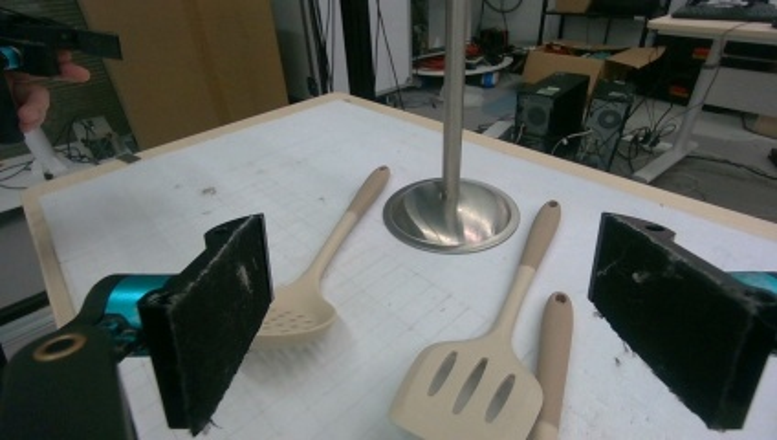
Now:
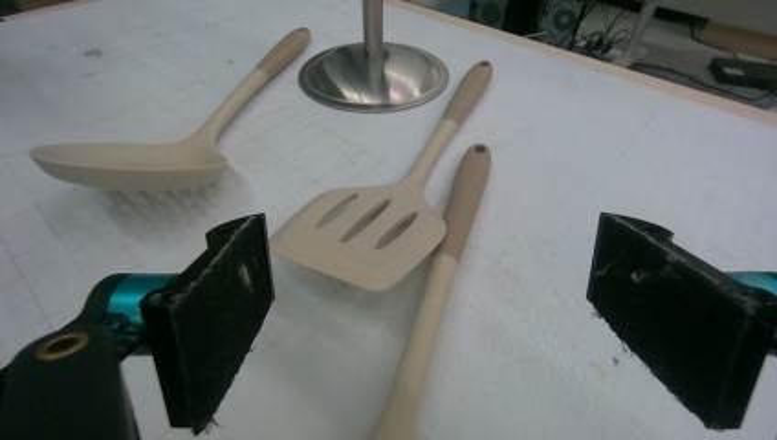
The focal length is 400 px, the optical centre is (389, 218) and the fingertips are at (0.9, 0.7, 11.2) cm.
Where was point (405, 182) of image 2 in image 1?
[495, 334]
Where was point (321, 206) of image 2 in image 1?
[428, 367]
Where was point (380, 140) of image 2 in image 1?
[463, 283]
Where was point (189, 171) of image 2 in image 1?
[312, 331]
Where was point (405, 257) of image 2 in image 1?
[514, 434]
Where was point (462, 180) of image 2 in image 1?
[549, 333]
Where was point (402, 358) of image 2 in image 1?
out of view
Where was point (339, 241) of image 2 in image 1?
[452, 412]
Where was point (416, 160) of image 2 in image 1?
[501, 308]
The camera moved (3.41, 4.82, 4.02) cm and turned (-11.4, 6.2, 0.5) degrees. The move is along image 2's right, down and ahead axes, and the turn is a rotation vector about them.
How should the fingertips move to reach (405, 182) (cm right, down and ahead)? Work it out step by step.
Match in image 1: (495, 334)
Lens distortion: small
With the camera's turn undone = (495, 334) rotated by (11.4, -6.2, -0.5) degrees = (447, 249)
Shift in y = 249 - 182 = 67 px
Pixels from centre = 249 - 218 = 31 px
Depth = (focal length · move down - pixels from centre · move ahead) / shift = (400 · 4.82 - 31 · 4.02) / 67 = (1928 - 124.62) / 67 = 1803.38 / 67 = 26.9 cm
Right of the camera = (x - centre x) · depth / focal length = (405 - 389) · 26.9 / 400 = 1.1 cm
Down from the camera = (y - centre y) · depth / focal length = (182 - 218) · 26.9 / 400 = -2.4 cm
Offset = (right, down, depth) - fingertips = (1.1, -2.4, 26.9) - (0.9, 0.7, 11.2) = (0.2, -3.1, 15.7) cm
Between the fingers? no
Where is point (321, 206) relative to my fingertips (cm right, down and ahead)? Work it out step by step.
Match in image 1: (428, 367)
Lens distortion: small
With the camera's turn undone = (428, 367) rotated by (11.4, -6.2, -0.5) degrees = (384, 281)
Shift in y = 281 - 206 = 75 px
Pixels from centre = 281 - 218 = 63 px
Depth = (focal length · move down - pixels from centre · move ahead) / shift = (400 · 4.82 - 63 · 4.02) / 75 = (1928 - 253.26) / 75 = 1674.74 / 75 = 22.3 cm
Right of the camera = (x - centre x) · depth / focal length = (321 - 389) · 22.3 / 400 = -3.8 cm
Down from the camera = (y - centre y) · depth / focal length = (206 - 218) · 22.3 / 400 = -0.7 cm
Offset = (right, down, depth) - fingertips = (-3.8, -0.7, 22.3) - (0.9, 0.7, 11.2) = (-4.7, -1.4, 11.1) cm
Between the fingers? no
